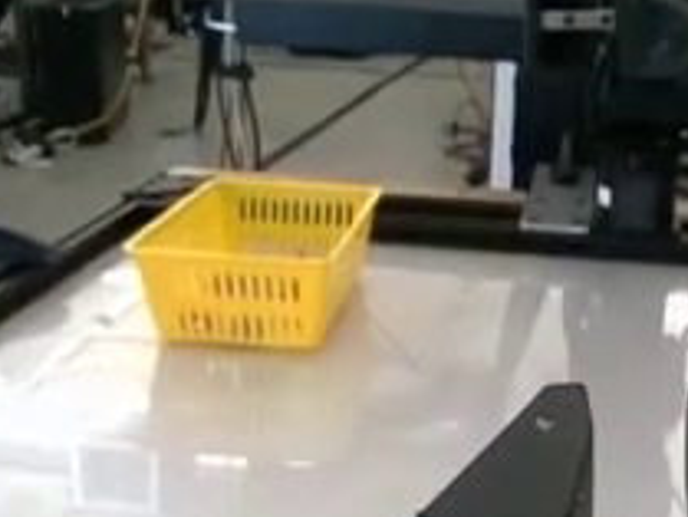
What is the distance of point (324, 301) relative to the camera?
613 millimetres

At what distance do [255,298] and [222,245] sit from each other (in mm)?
121

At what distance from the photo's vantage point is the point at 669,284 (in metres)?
0.72

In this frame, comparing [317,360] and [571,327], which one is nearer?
[317,360]

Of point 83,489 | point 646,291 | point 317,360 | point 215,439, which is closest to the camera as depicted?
point 83,489

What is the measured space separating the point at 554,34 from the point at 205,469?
11.55 inches

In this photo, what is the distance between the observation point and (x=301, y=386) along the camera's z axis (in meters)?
0.57

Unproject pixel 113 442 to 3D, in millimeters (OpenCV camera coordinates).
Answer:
(-102, 85, 518)

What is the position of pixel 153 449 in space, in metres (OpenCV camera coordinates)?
(-0.084, 0.087, 0.513)

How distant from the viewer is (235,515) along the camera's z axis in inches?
17.86

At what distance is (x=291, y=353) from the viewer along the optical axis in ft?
2.02

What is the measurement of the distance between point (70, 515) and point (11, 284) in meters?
0.27

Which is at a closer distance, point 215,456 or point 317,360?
point 215,456

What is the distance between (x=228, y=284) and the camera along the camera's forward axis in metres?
0.61

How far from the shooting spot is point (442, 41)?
117.1cm

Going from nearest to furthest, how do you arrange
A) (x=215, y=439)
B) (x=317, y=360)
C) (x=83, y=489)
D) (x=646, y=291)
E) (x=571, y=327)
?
(x=83, y=489) → (x=215, y=439) → (x=317, y=360) → (x=571, y=327) → (x=646, y=291)

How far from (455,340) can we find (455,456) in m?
0.14

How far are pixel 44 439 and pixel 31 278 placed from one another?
0.697ft

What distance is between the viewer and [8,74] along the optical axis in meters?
4.96

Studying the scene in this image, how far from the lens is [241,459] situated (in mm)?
498

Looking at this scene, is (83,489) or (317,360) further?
(317,360)

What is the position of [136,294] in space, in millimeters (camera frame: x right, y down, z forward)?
(-126, 23, 710)

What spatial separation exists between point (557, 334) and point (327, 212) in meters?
0.19
